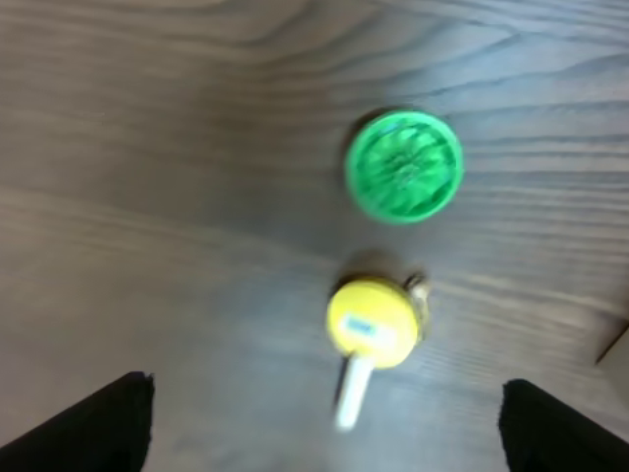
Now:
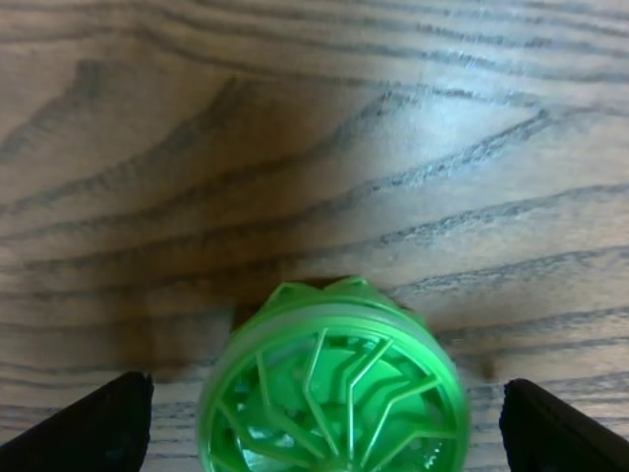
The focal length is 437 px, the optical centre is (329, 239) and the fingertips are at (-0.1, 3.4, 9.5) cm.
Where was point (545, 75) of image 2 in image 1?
[519, 16]
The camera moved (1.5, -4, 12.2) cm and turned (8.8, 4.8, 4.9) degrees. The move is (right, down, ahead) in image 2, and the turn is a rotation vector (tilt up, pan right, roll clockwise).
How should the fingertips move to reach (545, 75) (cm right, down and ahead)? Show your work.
Match in image 1: (519, 16)
Lens distortion: small
Corrected for the turn = (519, 16) rotated by (-8.8, -4.8, -4.9) degrees = (452, 88)
Shift in x = 452 - 545 = -93 px
Pixels from centre = 452 - 329 = 123 px
Depth = (focal length * move right - pixels from centre * move ahead) / shift = (437 * 1.5 - 123 * 12.2) / (-93) = (655.5 - 1500.6) / (-93) = -845.1 / (-93) = 9.1 cm
Right of the camera = (x - centre x) * depth / focal length = (545 - 329) * 9.1 / 437 = 4.5 cm
Down from the camera = (y - centre y) * depth / focal length = (75 - 239) * 9.1 / 437 = -3.4 cm
Offset = (right, down, depth) - fingertips = (4.5, -3.4, 9.1) - (-0.1, 3.4, 9.5) = (4.6, -6.8, -0.4) cm
If I closed now, would that point be between the fingertips? no
